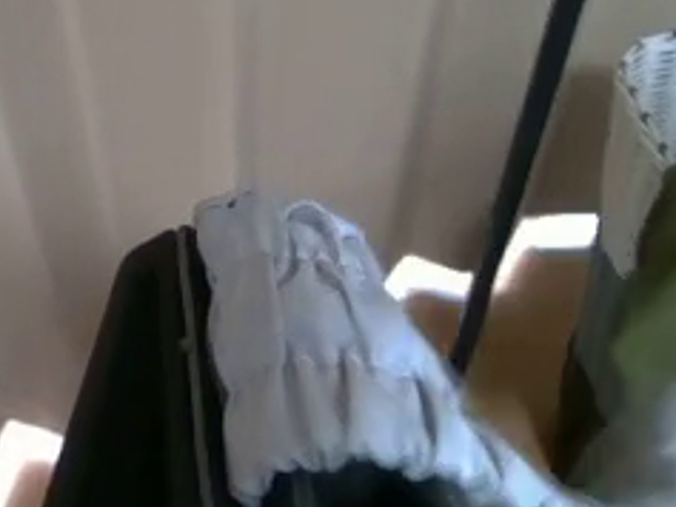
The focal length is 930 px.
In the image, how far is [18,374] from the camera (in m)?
0.937

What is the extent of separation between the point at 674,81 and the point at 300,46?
36.5cm

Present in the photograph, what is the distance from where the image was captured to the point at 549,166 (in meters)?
1.219

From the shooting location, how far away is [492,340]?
126.5 cm

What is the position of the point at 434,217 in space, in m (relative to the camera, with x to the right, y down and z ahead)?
(0.108, -0.042, 1.173)

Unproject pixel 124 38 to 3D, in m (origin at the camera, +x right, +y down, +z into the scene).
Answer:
(-0.172, -0.173, 0.739)

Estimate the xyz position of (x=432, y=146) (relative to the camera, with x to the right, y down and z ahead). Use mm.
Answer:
(94, -115, 1063)

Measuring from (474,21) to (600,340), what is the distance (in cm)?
33.4

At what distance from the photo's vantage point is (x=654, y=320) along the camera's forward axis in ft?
2.491

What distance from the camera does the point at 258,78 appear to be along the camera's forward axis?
85.6cm

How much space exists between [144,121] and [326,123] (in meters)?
0.217

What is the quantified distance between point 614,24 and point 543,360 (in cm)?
41.5

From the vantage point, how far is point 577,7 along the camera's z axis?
28.30 inches

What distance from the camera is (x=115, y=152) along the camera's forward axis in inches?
32.10

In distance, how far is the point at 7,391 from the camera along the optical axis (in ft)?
3.126

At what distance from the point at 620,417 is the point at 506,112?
1.178ft

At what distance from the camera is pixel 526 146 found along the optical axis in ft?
2.654
